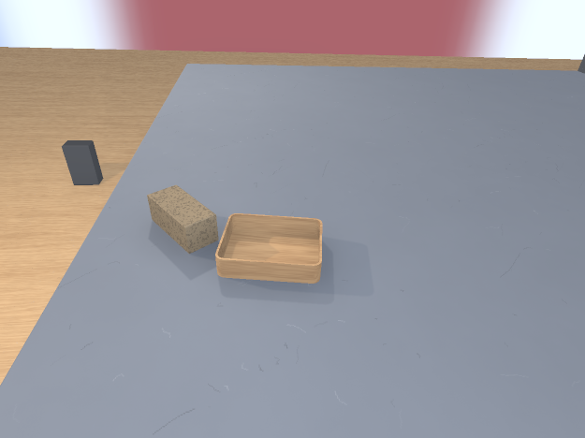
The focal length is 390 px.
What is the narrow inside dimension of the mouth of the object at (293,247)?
6.2 cm
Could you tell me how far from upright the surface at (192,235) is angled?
0°
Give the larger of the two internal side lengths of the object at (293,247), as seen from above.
8.1 cm
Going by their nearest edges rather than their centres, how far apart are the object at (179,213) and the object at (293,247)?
0.8 cm
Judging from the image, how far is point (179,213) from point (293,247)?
10.3 cm
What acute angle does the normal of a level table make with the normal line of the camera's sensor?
56°
